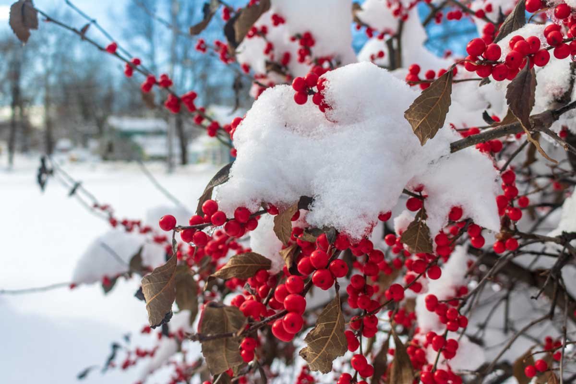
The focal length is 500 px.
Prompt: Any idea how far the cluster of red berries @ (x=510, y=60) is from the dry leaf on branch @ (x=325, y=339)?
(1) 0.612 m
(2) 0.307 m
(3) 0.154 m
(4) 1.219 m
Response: 3

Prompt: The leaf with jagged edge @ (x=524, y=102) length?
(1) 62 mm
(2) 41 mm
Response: 2

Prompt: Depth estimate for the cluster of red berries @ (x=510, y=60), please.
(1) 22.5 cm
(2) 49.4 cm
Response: 1

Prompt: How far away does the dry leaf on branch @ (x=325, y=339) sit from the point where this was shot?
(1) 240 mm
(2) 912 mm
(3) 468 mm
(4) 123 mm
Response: 1

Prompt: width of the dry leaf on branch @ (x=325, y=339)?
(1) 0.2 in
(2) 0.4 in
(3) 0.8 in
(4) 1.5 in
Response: 3

